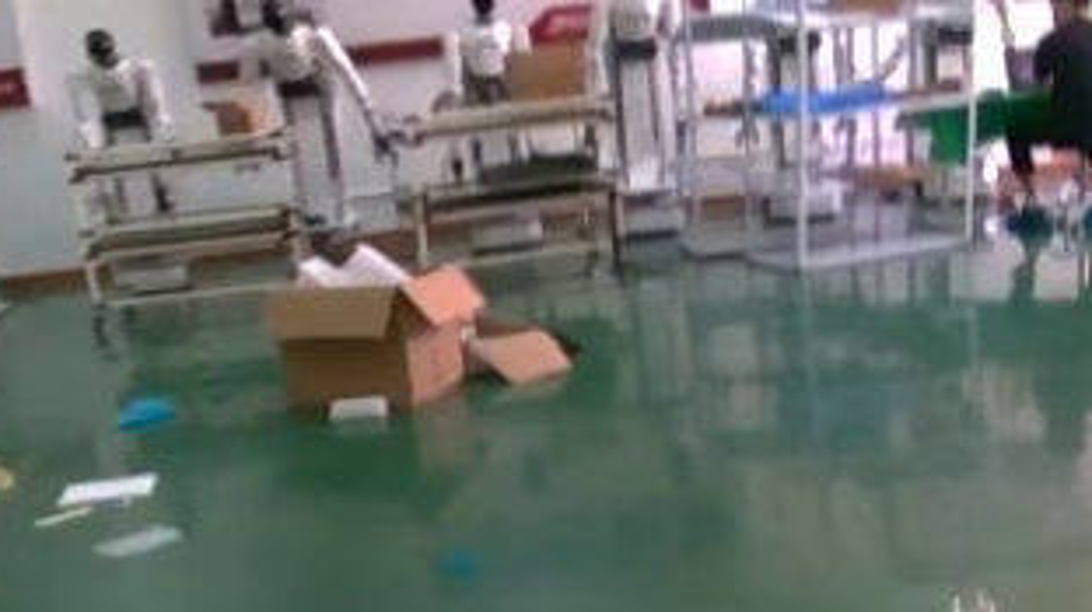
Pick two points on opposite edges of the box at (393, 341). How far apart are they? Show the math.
Actual size: about 60.6 cm
Edges: (282, 353), (463, 335)
Apparent size = sqrt((463 - 282)^2 + (353 - 335)^2) = 182 px
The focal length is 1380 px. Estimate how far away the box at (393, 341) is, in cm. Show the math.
Depth = focal length * actual size / apparent size = 1380 * 60.6 / 182 = 459.5 cm
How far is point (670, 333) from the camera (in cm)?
545.7
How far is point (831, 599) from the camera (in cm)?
296.8
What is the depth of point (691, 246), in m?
7.195
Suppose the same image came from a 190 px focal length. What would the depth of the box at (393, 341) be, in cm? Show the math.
Depth = focal length * actual size / apparent size = 190 * 60.6 / 182 = 63.3 cm
